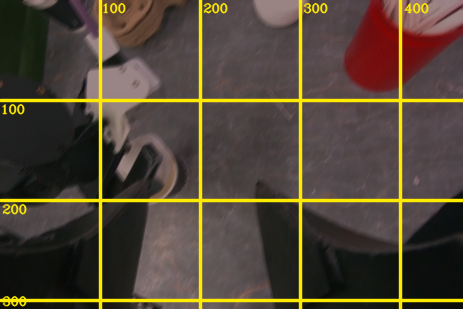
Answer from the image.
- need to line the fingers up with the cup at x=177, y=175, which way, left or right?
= left
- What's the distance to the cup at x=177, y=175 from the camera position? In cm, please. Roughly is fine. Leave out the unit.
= 39
